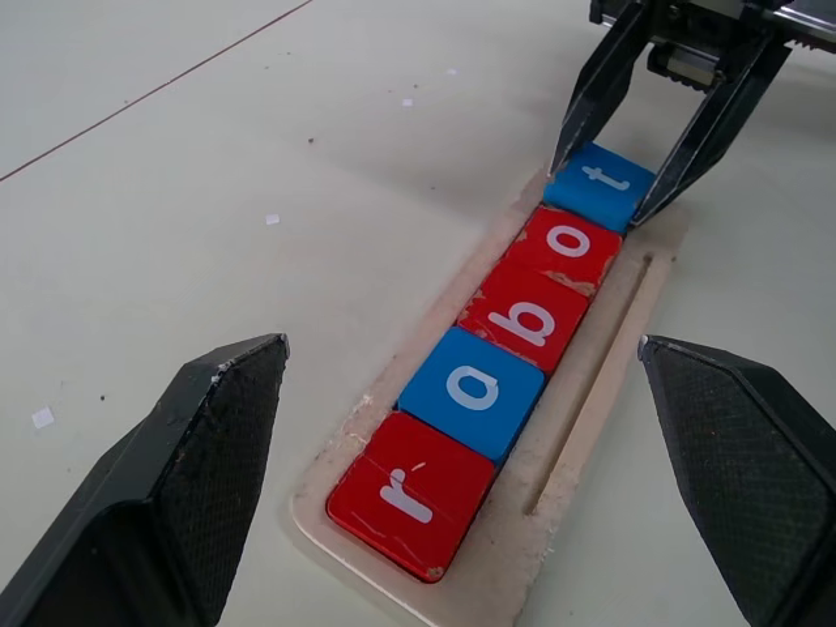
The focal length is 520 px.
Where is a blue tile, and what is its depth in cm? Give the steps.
Pixel: (472, 391)
Edge pixels: (424, 363), (524, 420)
Apparent size = sqrt((524 - 424)**2 + (420 - 363)**2) = 115 px
True size ~ 3.2 cm
Distance from the camera = focal length * true size / apparent size = 520 * 3.2 / 115 = 14.5 cm
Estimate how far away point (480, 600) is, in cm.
11.6
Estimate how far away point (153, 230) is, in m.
0.187
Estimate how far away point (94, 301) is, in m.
0.167
